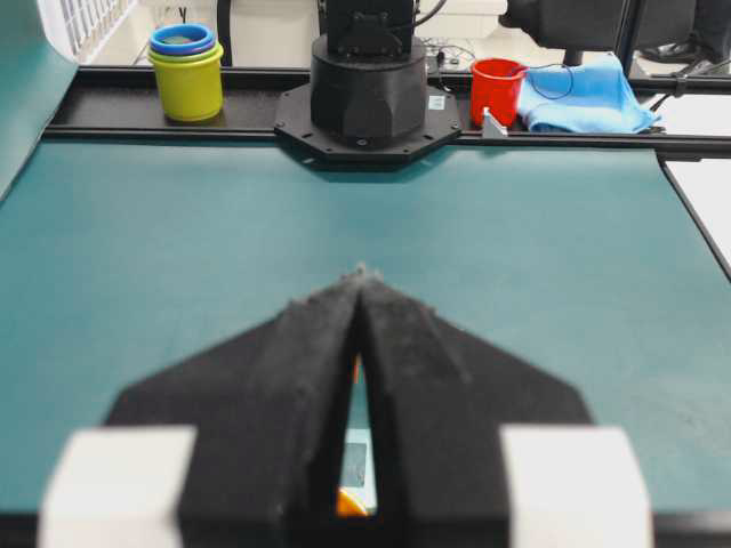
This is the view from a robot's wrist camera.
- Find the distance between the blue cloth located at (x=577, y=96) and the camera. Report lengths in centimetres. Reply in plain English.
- The blue cloth located at (x=577, y=96) lies at roughly 91.7 cm from the camera.
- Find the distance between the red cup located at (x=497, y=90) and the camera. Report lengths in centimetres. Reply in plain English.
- The red cup located at (x=497, y=90) lies at roughly 84.6 cm from the camera.
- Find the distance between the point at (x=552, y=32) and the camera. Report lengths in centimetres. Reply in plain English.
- The point at (x=552, y=32) lies at roughly 211.9 cm from the camera.
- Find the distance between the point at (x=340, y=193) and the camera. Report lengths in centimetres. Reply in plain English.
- The point at (x=340, y=193) lies at roughly 74.9 cm from the camera.
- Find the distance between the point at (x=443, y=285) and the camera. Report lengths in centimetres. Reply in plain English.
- The point at (x=443, y=285) lies at roughly 61.5 cm from the camera.
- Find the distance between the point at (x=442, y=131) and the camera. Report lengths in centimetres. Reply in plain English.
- The point at (x=442, y=131) lies at roughly 81.0 cm from the camera.
